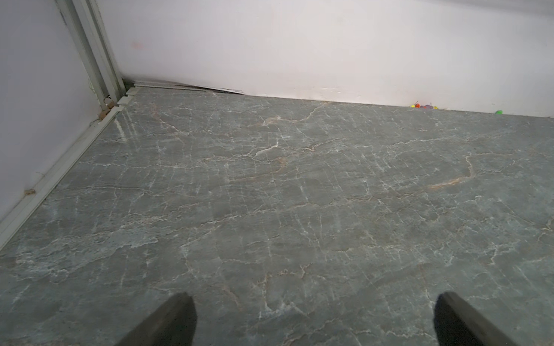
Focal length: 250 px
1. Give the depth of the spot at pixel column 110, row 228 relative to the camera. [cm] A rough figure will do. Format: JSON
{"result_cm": 25}
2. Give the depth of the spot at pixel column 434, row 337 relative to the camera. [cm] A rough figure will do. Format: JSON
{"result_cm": 18}
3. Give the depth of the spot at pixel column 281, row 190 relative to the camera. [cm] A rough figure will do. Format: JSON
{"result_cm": 28}
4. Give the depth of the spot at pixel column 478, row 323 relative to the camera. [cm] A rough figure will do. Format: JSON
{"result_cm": 7}
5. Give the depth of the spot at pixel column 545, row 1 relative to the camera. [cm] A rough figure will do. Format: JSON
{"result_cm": 35}
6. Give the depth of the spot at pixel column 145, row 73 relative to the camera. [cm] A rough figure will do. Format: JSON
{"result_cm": 44}
